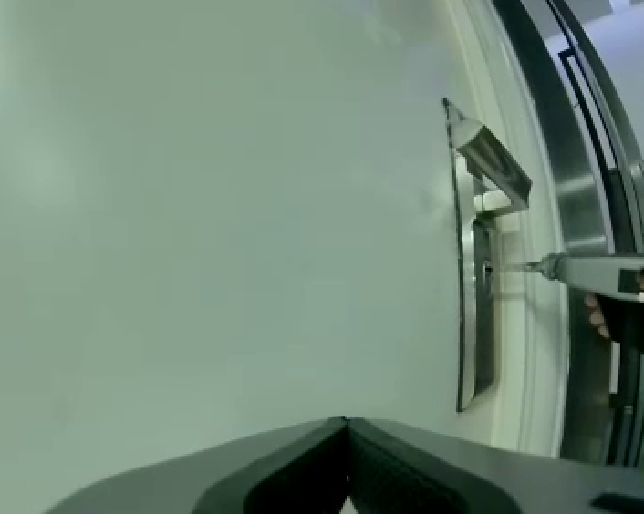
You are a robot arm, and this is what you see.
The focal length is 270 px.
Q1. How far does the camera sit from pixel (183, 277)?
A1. 123 millimetres

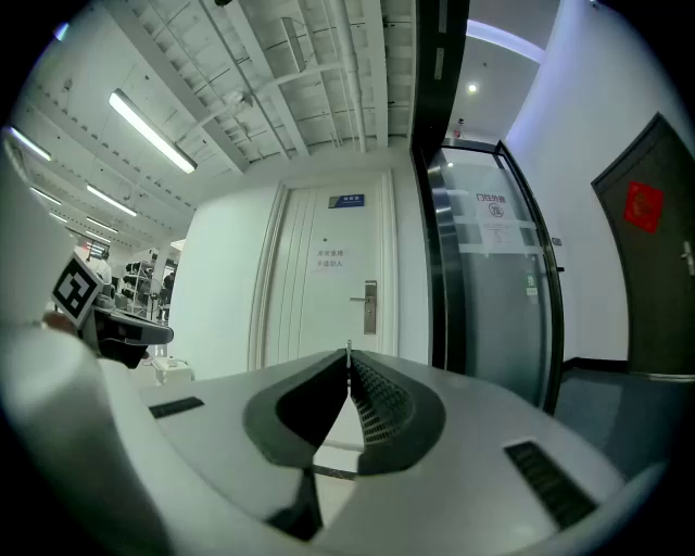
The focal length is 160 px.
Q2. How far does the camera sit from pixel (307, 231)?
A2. 1295 millimetres

